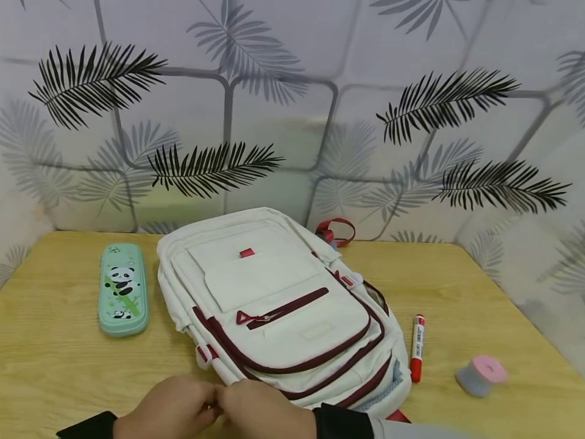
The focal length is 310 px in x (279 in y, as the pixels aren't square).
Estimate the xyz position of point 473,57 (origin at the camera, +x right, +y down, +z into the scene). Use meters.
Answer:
(0.295, -0.296, 0.561)

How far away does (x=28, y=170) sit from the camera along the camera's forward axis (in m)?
0.56

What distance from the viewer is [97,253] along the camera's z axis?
619mm

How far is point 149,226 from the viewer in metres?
0.70

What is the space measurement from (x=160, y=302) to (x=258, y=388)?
0.980 feet

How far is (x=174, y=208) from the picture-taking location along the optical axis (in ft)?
2.24

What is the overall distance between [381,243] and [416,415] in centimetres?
42.9

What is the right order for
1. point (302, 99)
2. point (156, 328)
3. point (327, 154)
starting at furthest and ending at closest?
1. point (327, 154)
2. point (302, 99)
3. point (156, 328)

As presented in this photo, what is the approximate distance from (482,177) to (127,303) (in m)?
0.76

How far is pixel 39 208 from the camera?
0.61 metres

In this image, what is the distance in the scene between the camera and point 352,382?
16.70 inches

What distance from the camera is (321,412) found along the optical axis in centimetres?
31.9

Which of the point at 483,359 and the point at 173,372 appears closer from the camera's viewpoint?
the point at 173,372

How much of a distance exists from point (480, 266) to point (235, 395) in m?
0.69

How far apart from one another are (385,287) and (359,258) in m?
0.10

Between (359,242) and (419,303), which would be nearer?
(419,303)

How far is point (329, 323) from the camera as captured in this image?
495 mm

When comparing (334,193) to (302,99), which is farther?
(334,193)

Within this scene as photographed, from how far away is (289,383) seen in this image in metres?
0.41

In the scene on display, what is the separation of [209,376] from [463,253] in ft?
2.26

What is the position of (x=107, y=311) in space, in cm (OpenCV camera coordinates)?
(-29.7, 16.4, 47.3)

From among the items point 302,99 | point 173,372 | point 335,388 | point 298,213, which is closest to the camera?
point 335,388

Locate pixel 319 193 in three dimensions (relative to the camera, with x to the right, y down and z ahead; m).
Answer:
(0.058, -0.063, 0.710)
